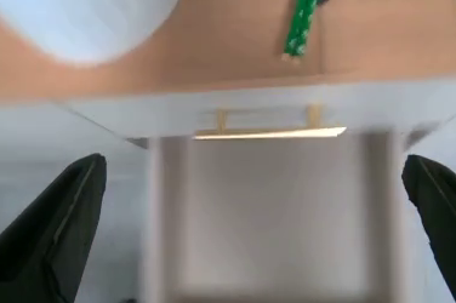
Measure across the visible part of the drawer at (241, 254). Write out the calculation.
Actual size ~ 34.5 cm
Edges: (143, 254), (409, 254)
Size in pixels = 409 - 143 = 266 px
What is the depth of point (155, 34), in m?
0.288
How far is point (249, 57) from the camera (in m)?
0.273
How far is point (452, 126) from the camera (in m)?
0.411
